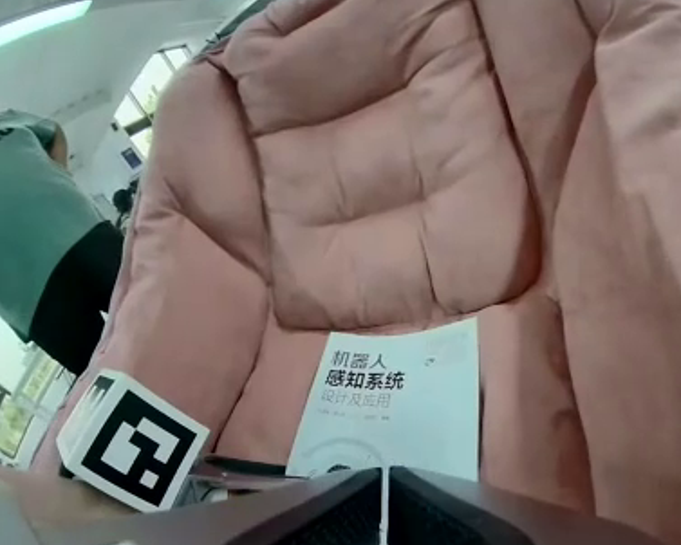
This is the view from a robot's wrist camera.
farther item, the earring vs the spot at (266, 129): Not found
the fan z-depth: Not in view
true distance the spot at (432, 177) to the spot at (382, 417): 26 cm
